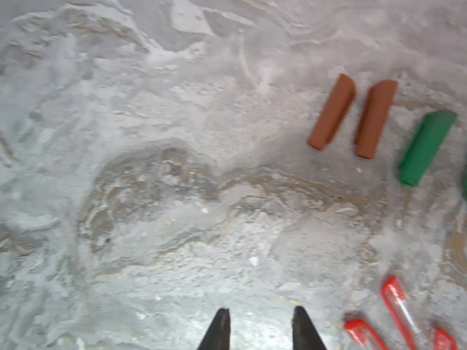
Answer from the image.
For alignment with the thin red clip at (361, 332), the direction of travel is right.
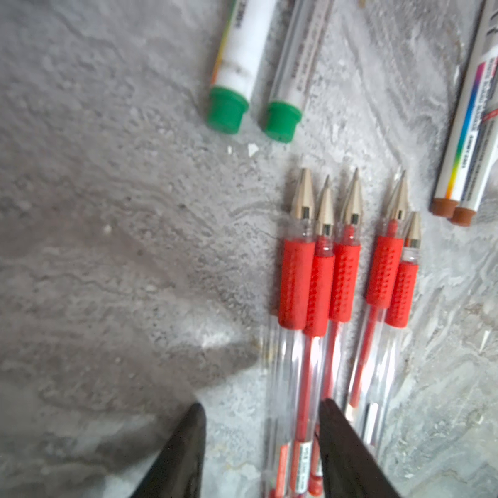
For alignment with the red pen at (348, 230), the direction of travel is right.
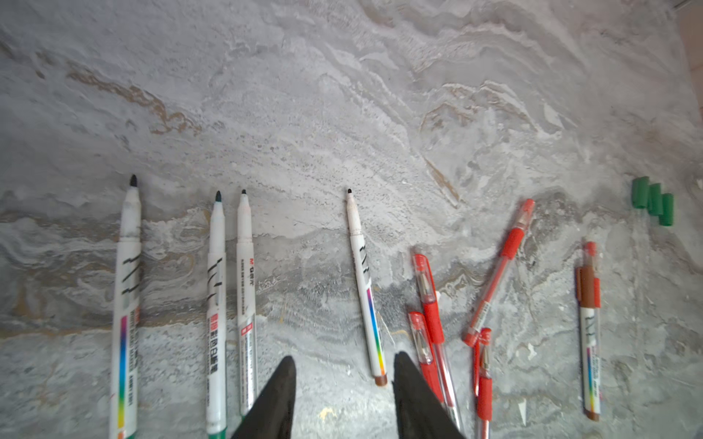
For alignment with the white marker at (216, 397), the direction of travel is left.
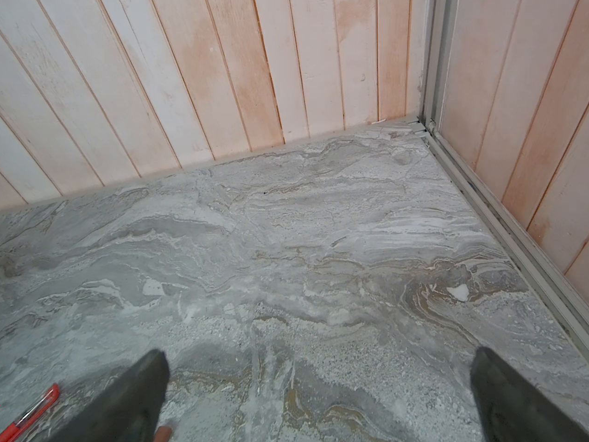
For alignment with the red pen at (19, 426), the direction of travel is left.
